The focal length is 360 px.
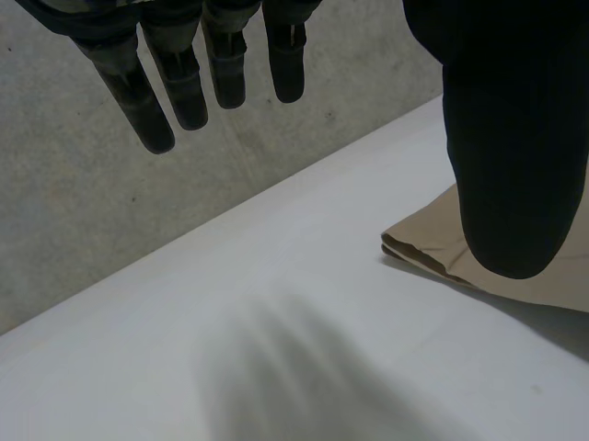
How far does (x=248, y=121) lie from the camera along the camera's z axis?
0.70 meters

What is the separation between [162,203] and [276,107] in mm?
287

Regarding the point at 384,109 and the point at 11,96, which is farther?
the point at 384,109

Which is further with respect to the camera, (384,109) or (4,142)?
(384,109)

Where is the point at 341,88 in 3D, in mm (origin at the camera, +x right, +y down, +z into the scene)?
(99, -287, 764)

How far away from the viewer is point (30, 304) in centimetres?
60.3

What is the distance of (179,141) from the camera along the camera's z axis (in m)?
0.65

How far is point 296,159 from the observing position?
2.463 ft

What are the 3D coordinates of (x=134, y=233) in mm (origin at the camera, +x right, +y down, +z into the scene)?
(-289, 19, 648)

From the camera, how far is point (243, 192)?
71.7 cm

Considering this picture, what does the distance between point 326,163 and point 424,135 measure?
19.8 cm

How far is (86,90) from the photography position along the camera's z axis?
1.908 ft

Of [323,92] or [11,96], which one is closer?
[11,96]

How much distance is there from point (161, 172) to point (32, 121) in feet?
0.67

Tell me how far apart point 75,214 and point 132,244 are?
105 millimetres

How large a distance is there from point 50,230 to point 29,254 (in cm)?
5.0

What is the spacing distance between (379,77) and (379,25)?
10.7 centimetres

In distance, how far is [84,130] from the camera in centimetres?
58.9

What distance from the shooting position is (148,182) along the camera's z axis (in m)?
0.64

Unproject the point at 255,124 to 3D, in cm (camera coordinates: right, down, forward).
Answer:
(-7.8, -19.3, 70.3)

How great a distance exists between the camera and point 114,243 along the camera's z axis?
25.11 inches
